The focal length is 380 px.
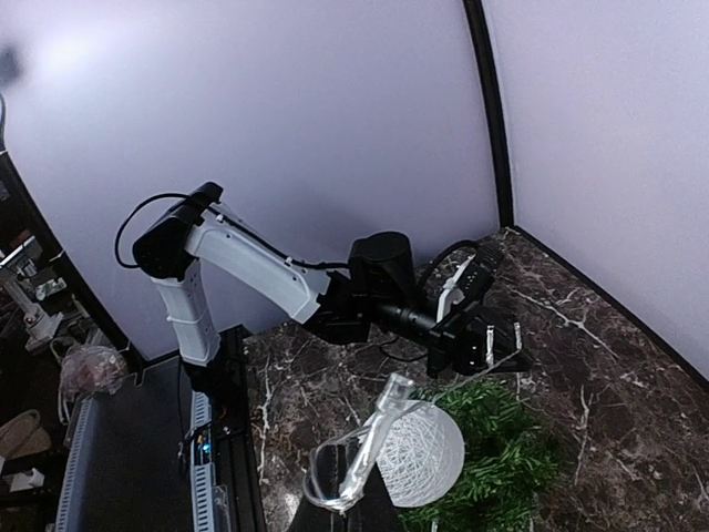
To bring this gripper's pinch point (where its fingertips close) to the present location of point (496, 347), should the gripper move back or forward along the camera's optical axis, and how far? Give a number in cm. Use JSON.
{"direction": "forward", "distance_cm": 27.0}

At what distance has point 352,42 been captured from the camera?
646 mm

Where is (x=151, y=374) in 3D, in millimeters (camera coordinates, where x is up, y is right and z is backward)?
(-264, -475, -829)

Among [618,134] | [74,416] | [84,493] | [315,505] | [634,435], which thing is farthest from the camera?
[74,416]

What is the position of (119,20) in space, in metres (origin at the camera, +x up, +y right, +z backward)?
(0.443, -0.405, -0.502)

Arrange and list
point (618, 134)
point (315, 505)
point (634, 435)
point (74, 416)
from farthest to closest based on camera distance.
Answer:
point (74, 416)
point (618, 134)
point (634, 435)
point (315, 505)

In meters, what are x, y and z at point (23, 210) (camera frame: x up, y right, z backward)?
(0.117, -0.662, -0.586)

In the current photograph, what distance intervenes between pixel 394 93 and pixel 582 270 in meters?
0.55

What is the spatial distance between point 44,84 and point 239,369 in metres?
0.71

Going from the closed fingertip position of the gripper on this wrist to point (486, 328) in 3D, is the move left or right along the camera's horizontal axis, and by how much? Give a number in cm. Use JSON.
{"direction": "right", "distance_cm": 14.9}

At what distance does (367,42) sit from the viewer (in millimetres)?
652

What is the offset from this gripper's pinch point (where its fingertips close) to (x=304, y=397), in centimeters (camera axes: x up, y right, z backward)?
(-18.5, -7.3, -56.7)

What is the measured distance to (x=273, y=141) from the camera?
704 millimetres

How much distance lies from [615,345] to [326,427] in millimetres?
518

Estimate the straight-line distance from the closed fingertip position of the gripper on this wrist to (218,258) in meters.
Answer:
0.39

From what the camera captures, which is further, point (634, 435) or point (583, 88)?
point (583, 88)

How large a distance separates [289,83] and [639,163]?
628mm

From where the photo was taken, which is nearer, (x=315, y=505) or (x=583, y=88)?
(x=315, y=505)

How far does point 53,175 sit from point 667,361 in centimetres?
118.0

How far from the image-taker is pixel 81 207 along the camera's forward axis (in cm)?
64.7

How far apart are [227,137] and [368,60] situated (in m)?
0.31

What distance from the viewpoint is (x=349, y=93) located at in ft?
2.28

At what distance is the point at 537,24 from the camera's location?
0.53 metres

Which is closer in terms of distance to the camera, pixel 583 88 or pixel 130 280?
pixel 583 88

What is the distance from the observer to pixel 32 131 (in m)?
0.54

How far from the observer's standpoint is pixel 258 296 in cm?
87.3

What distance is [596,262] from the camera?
0.65 metres
